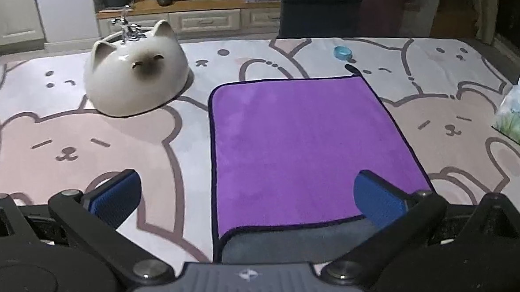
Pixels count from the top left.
> Please work out how wide the white cat-shaped ceramic bowl is. I need it in centimetres.
~11.1 centimetres.
